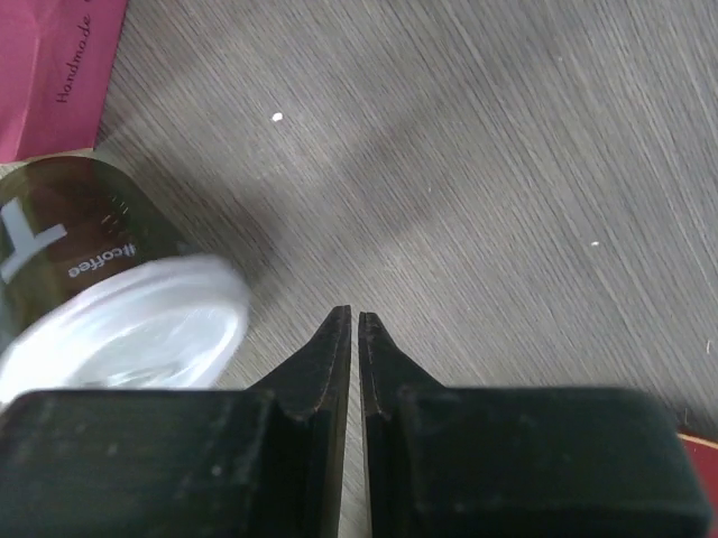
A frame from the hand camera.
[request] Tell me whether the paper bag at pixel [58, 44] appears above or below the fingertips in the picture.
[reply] In the picture, the paper bag at pixel [58, 44] is above the fingertips.
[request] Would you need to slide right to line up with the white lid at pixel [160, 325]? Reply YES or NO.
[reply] NO
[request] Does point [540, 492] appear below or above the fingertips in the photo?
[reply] Point [540, 492] appears below the fingertips in the photo.
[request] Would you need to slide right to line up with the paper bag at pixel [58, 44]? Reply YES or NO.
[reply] NO
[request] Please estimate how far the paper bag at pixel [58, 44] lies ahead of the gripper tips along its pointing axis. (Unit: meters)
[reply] 0.086 m in the pointing direction.
